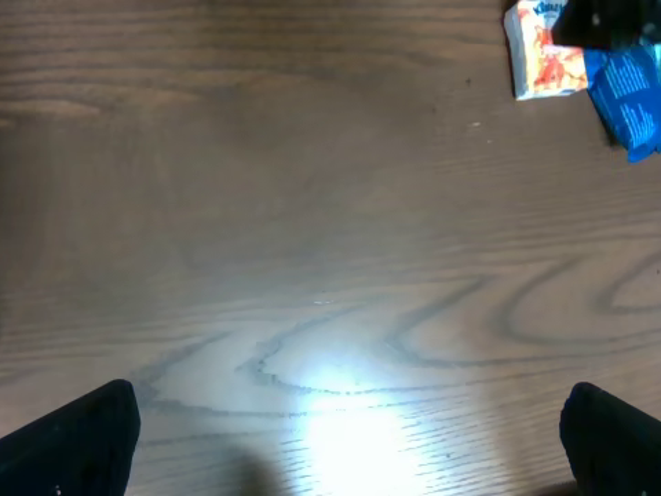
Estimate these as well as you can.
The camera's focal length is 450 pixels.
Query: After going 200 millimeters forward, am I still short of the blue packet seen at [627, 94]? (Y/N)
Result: Y
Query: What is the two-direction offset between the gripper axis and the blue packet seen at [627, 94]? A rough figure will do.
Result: 234 millimeters right and 25 millimeters up
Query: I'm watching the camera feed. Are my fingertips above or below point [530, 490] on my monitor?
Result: above
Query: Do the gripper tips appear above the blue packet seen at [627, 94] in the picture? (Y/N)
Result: N
